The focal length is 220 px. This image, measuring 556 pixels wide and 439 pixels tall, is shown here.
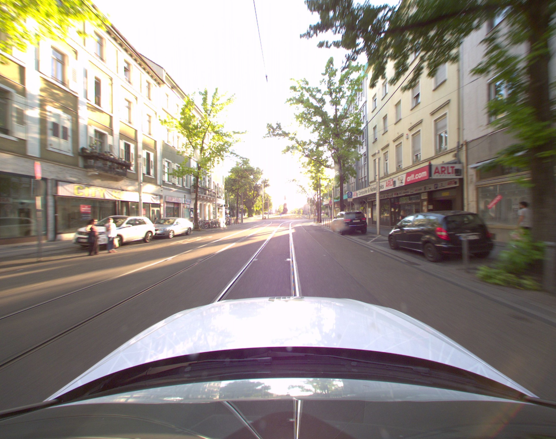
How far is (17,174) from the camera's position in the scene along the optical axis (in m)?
11.1

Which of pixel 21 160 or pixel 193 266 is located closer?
pixel 193 266

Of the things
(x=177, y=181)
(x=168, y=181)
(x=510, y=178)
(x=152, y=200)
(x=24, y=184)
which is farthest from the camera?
(x=177, y=181)

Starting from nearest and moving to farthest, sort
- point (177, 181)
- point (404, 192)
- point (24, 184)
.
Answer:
point (24, 184)
point (404, 192)
point (177, 181)

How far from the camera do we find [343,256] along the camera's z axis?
8084 mm

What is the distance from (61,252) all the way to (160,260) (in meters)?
5.67

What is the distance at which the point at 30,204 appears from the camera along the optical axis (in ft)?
41.1

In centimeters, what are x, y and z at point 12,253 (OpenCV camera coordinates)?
(-1098, 138, 942)

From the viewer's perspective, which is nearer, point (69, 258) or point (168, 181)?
point (69, 258)

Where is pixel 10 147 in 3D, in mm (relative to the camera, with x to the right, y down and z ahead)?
(-13105, -3473, 10993)

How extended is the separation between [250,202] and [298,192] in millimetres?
17508

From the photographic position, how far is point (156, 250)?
1039 centimetres

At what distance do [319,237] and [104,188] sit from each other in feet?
51.2

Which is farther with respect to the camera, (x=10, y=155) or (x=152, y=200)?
(x=152, y=200)

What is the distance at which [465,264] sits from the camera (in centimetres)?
613

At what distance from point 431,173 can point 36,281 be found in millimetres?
16080

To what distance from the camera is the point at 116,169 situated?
16.7 metres

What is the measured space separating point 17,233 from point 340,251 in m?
17.1

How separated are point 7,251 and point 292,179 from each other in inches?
2890

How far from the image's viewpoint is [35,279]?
5.87 meters

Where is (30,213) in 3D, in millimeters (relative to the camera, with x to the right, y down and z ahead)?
(-13625, -315, 12438)

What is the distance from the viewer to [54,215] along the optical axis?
1286cm

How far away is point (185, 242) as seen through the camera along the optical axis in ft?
42.3
